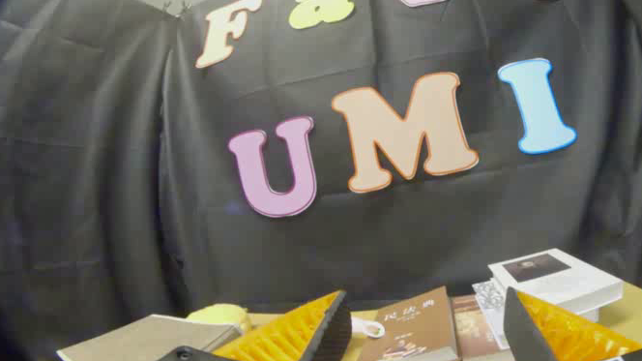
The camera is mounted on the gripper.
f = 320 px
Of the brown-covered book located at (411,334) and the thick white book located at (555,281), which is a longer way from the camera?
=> the brown-covered book
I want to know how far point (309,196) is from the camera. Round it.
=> 1.03 metres
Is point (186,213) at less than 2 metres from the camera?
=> yes
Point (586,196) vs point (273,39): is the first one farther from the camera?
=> no
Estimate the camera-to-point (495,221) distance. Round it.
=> 0.81 metres
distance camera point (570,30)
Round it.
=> 0.70 metres
